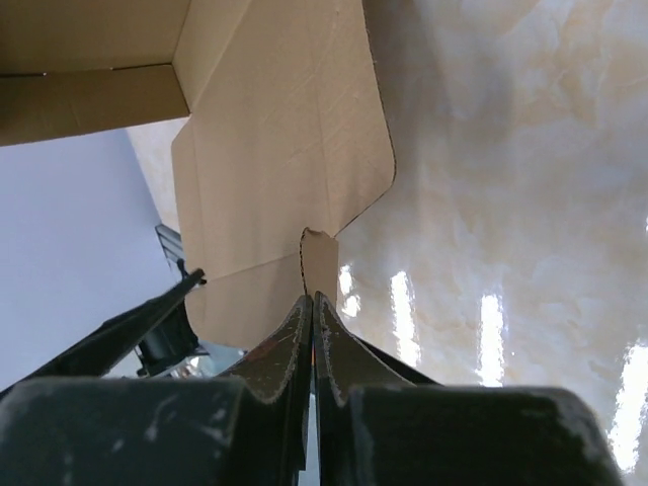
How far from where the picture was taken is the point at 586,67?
14.5 cm

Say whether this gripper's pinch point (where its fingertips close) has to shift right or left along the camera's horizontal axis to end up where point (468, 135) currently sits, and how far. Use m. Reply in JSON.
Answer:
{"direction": "right", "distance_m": 0.074}

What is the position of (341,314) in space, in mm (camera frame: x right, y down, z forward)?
(16, 62, 365)

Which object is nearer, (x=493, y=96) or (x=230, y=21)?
(x=493, y=96)

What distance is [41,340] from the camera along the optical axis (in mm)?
726

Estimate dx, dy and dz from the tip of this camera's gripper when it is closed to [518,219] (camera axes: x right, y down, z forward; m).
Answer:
(0.098, -0.033, 0.042)

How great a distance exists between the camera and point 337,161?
0.218 m

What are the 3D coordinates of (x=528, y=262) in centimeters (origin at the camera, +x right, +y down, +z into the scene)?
(10.2, 0.8, 19.7)

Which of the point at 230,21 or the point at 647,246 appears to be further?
the point at 230,21

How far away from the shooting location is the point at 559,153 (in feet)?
0.539

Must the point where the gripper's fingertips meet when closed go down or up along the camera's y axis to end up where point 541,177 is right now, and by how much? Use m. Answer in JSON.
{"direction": "up", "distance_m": 0.051}

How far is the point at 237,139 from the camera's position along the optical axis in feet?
0.994

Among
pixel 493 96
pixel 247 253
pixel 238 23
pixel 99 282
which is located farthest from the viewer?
pixel 99 282

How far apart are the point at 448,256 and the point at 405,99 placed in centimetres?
9.3

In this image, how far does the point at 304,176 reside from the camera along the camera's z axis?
245 mm

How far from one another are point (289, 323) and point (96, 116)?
0.302 metres

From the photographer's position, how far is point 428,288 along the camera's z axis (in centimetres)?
26.0

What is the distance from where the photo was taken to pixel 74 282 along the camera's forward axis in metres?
0.739

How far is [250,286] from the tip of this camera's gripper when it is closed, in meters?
0.179

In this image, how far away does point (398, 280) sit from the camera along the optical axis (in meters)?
0.281

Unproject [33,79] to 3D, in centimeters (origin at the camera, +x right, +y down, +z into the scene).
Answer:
(-22.0, -12.6, 29.7)

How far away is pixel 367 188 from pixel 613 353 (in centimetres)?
13.9

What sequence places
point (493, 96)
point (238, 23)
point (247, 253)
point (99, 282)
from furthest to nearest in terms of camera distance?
point (99, 282) > point (247, 253) > point (238, 23) > point (493, 96)

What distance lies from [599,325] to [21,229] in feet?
2.655

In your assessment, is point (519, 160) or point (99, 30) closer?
point (519, 160)

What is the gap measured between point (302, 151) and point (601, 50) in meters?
0.152

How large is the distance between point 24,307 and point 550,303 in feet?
2.696
